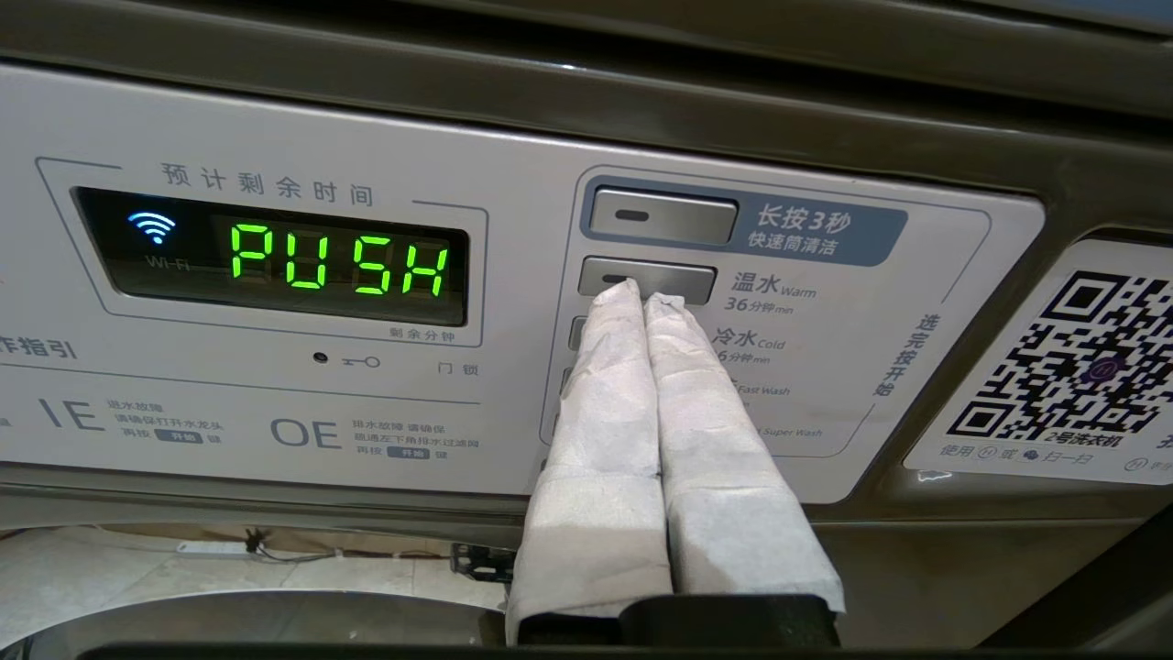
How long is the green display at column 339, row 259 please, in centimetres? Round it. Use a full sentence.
The estimated length of the green display at column 339, row 259 is 7 cm.
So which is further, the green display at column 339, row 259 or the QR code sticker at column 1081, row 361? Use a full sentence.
In this photo, of the green display at column 339, row 259 and the QR code sticker at column 1081, row 361, the more distant one is the QR code sticker.
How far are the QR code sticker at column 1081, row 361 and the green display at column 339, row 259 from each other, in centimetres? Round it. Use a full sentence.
The 3D distance between the QR code sticker at column 1081, row 361 and the green display at column 339, row 259 comes to 19 cm.
